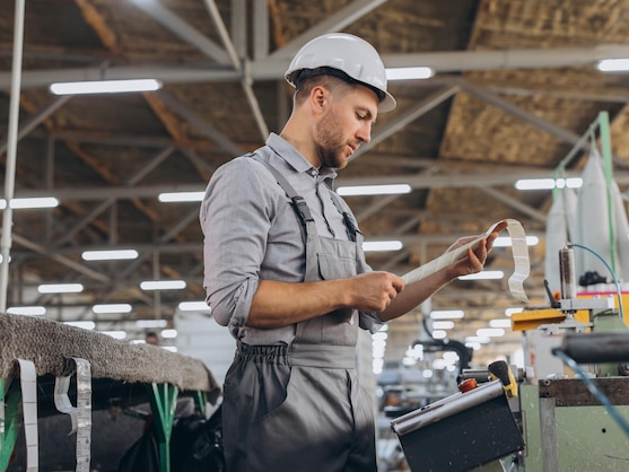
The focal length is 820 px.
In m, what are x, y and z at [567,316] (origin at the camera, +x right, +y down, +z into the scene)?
(0.84, 0.27, 2.71)

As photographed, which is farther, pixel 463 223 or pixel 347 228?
pixel 463 223

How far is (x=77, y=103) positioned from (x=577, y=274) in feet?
24.0

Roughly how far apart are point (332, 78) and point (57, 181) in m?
12.0

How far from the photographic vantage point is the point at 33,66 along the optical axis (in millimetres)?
9671

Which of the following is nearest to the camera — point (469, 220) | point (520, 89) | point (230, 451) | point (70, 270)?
point (230, 451)

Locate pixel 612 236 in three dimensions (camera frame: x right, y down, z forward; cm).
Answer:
(175, 0, 480)

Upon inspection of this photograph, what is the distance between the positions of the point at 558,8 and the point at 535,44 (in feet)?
2.50

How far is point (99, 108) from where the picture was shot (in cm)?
1056

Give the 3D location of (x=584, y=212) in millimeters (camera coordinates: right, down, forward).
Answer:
(1643, -141, 4969)

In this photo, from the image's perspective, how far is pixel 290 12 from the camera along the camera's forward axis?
8.31m

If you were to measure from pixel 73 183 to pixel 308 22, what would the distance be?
635 cm

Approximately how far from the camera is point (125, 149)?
11.9 metres

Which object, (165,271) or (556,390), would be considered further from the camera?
(165,271)

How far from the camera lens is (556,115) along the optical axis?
10.3m

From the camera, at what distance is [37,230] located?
51.4ft

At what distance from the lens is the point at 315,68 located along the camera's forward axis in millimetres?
2098

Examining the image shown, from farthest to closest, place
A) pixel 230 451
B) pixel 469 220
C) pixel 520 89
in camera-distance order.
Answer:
pixel 469 220
pixel 520 89
pixel 230 451

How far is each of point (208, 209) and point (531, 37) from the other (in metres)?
7.26

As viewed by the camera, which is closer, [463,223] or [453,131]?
[453,131]

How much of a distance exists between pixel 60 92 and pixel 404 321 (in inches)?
766

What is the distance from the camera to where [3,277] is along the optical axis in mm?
2891

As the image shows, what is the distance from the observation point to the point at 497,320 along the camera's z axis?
25145mm
